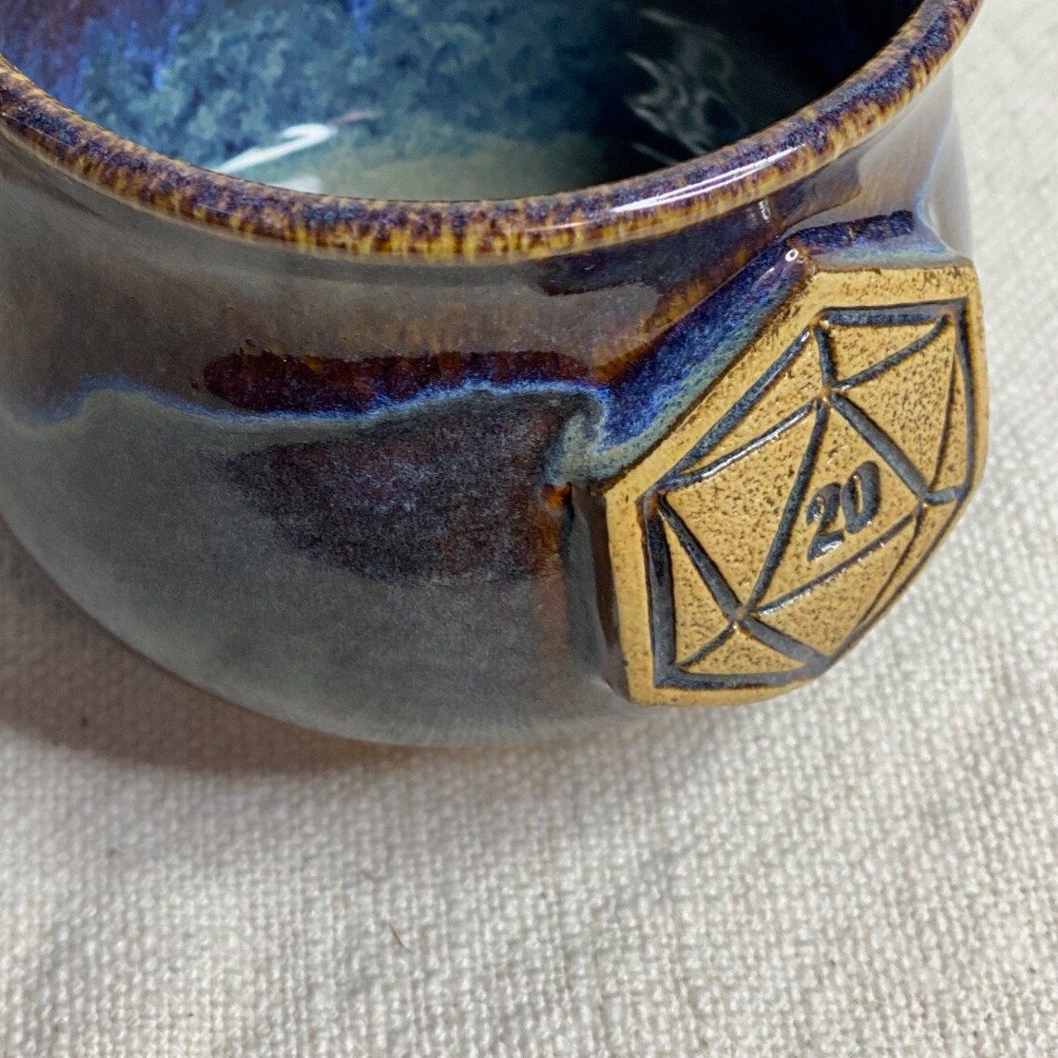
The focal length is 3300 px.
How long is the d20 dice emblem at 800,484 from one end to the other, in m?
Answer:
0.042
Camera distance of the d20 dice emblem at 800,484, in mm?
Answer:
254
